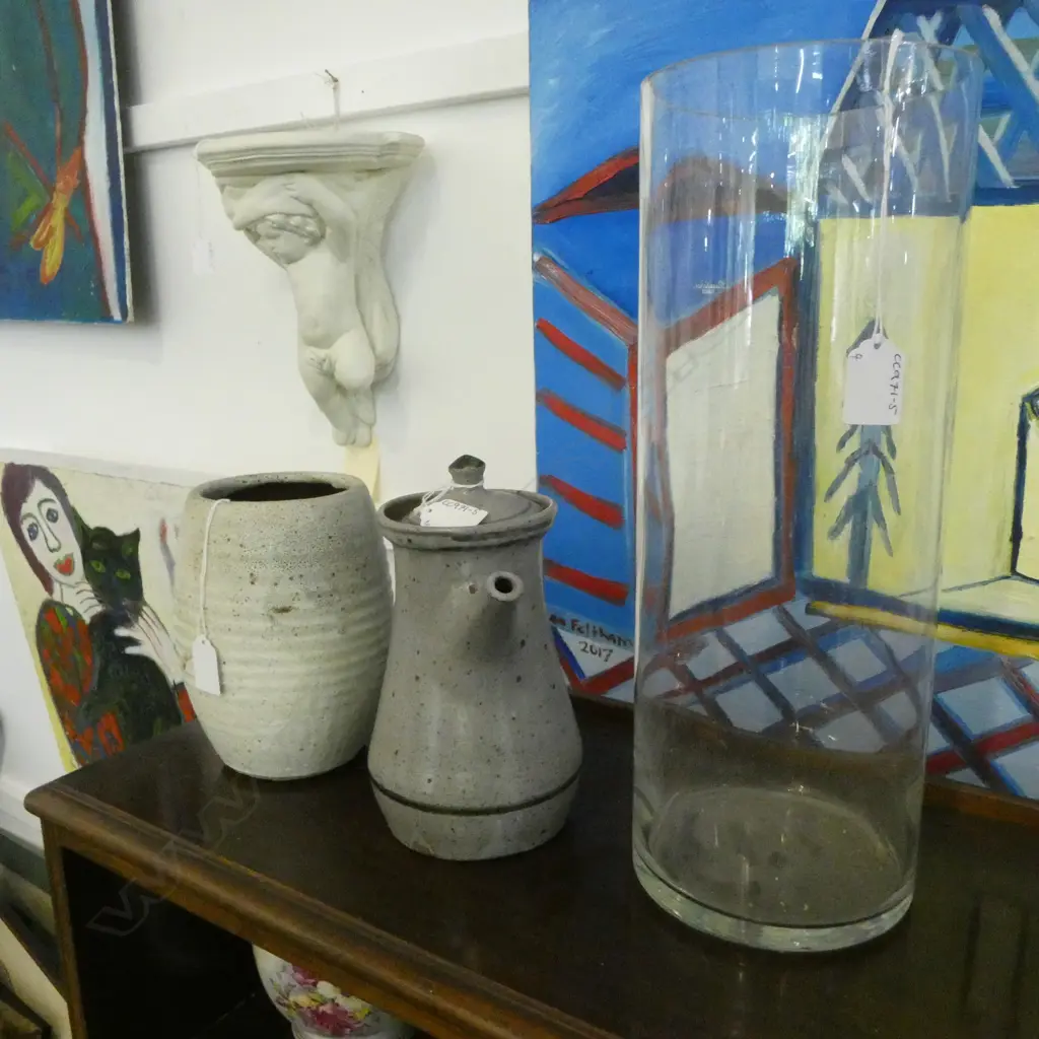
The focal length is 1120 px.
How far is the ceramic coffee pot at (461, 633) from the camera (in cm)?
68.3
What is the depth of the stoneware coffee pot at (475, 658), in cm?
68.3
